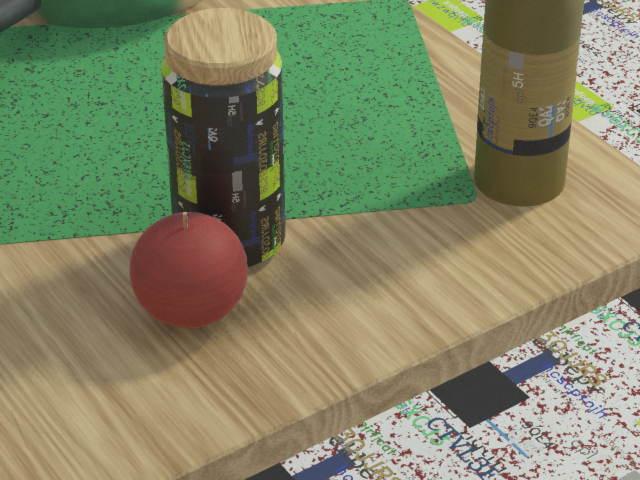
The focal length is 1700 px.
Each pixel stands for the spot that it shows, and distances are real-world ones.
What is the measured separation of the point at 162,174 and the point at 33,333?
171 millimetres

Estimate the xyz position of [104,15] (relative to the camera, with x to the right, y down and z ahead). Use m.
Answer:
(-0.159, -0.166, 1.259)

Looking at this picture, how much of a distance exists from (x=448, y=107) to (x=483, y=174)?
10.3cm

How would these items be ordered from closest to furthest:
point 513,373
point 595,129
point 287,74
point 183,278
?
point 183,278
point 287,74
point 513,373
point 595,129

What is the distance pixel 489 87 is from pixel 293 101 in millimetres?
184

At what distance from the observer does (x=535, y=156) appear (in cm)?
107.5

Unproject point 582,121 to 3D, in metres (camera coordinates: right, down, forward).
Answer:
(0.402, -0.181, 2.605)

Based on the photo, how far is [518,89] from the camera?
3.430ft

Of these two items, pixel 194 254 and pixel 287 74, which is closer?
pixel 194 254

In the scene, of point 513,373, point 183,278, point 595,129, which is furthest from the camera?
point 595,129

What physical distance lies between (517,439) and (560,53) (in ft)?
3.604

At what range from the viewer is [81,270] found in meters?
1.050

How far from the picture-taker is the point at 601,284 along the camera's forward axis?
1.050 meters

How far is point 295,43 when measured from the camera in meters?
1.256

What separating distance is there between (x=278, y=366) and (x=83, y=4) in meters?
0.389

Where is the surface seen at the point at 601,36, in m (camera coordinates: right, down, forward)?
(0.463, -0.335, 2.799)

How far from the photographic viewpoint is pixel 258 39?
0.974 meters

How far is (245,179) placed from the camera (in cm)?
100.1

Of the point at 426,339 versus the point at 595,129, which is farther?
the point at 595,129

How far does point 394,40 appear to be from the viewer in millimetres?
1259

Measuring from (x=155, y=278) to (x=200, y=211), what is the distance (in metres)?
0.065

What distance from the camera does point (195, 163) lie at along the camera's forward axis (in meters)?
0.996

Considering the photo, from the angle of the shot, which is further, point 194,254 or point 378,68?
point 378,68
